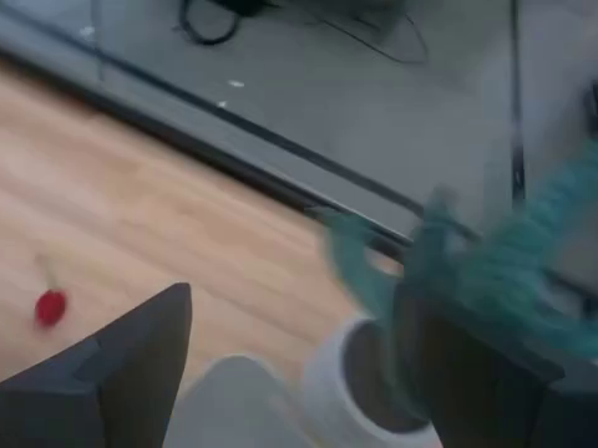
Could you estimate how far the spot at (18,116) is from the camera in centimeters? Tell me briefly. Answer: Maybe 39.8 centimeters.
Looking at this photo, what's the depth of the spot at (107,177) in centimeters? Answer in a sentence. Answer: It's roughly 39.4 centimeters from the lens.
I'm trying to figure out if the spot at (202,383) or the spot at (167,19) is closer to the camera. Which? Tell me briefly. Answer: The spot at (202,383), by the look of it.
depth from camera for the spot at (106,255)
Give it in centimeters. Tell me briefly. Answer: Estimated at 34.7 centimeters.
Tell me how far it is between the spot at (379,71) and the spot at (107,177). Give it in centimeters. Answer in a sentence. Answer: They're about 231.1 centimeters apart.
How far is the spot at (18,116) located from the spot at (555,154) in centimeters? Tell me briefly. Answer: Best guess: 285.5 centimeters.
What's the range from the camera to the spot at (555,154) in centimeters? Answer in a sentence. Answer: It's 256.8 centimeters away.
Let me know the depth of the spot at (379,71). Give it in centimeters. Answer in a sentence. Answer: The spot at (379,71) sits about 243.6 centimeters away.
